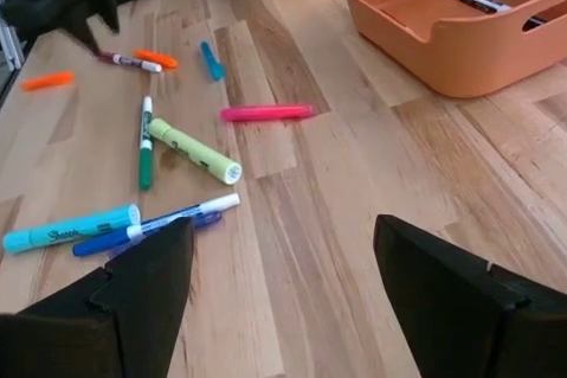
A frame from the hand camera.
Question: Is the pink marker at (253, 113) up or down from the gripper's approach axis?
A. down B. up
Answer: A

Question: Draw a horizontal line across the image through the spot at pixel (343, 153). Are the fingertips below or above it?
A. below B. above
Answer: A

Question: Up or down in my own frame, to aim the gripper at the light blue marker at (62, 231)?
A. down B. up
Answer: A

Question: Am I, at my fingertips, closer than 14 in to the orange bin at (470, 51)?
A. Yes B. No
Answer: A

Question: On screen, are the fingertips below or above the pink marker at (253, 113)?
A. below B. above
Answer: A

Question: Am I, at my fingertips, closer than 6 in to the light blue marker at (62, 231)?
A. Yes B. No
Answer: B

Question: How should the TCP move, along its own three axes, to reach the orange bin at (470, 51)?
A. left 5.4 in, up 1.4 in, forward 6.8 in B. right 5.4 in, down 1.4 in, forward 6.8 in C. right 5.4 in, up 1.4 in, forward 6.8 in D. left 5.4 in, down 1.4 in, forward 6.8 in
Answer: C

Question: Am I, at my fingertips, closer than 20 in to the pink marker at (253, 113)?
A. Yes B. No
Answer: A

